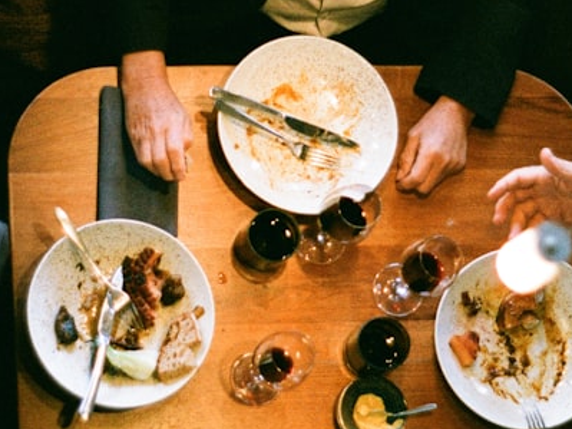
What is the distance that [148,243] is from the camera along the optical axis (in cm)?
182

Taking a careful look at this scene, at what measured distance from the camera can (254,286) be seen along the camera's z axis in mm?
1860

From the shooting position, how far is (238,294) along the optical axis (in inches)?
72.9

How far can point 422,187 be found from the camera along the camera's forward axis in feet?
6.39

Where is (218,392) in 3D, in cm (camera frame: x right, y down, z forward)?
(-12, 32, 181)

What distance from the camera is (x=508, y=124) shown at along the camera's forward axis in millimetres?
2058

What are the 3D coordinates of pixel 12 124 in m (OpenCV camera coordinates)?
(-0.66, -0.22, 2.36)

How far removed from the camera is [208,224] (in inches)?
73.9

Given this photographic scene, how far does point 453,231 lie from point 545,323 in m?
0.25

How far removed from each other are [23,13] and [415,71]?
0.88 meters

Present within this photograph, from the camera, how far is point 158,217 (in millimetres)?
1861

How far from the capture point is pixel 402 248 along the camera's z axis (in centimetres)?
193

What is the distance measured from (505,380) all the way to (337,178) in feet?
1.62

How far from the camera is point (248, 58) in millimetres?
1926

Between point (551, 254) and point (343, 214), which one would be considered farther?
point (343, 214)

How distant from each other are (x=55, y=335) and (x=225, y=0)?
94cm

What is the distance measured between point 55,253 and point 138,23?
0.53m

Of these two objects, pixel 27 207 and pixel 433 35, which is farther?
pixel 433 35

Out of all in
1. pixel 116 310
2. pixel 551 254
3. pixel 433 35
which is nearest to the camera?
pixel 551 254

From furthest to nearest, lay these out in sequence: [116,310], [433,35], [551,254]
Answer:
1. [433,35]
2. [116,310]
3. [551,254]

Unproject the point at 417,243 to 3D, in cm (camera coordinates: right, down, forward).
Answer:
(25, 5, 192)

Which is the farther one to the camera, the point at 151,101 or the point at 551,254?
the point at 151,101

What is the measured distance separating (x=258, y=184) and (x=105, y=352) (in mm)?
423
